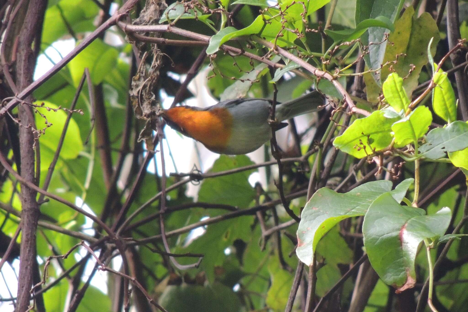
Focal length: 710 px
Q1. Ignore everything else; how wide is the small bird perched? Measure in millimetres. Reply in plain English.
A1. The physical width of the small bird perched comes out to 51 millimeters.

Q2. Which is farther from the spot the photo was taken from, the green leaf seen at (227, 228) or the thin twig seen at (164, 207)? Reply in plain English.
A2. Of the two, the green leaf seen at (227, 228) and the thin twig seen at (164, 207), the farther is the green leaf.

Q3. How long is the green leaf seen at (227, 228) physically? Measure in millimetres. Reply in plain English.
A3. At full length, the green leaf seen at (227, 228) measures close to 121 millimeters.

